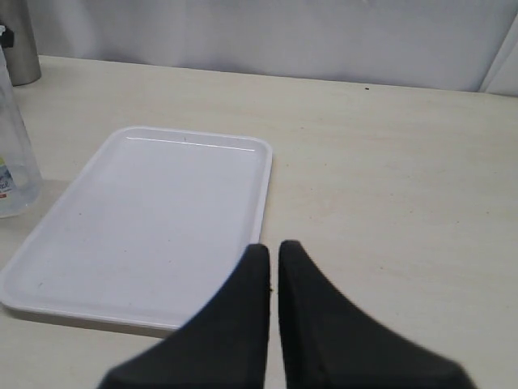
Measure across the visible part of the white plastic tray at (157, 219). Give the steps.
Real span: about 20.6 cm
Opposite edges: (49, 213), (257, 240)
Span in the image = sqrt((257 - 49)^2 + (240 - 213)^2) = 210 px
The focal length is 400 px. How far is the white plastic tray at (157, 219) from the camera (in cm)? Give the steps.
Distance from the camera = focal length * real span / span in the image = 400 * 20.6 / 210 = 39.2 cm
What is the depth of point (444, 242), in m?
0.396
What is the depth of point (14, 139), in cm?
36.9
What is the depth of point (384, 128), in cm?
56.9
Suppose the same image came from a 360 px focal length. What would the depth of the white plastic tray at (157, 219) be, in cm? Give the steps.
Distance from the camera = focal length * real span / span in the image = 360 * 20.6 / 210 = 35.3 cm
